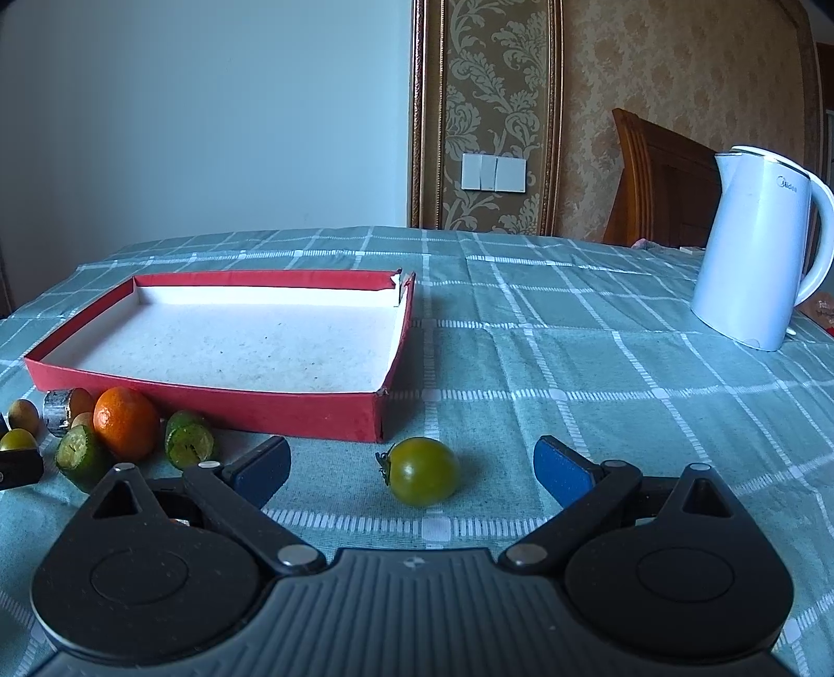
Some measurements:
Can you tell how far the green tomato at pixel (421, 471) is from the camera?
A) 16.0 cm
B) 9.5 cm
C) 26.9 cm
A) 16.0 cm
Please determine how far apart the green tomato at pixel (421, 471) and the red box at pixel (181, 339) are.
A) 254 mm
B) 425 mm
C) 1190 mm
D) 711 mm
A) 254 mm
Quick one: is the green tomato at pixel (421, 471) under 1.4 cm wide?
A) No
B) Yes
A) No
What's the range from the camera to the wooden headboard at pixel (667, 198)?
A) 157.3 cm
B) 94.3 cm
B) 94.3 cm
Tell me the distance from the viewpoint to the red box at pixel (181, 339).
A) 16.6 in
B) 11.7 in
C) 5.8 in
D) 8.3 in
B) 11.7 in
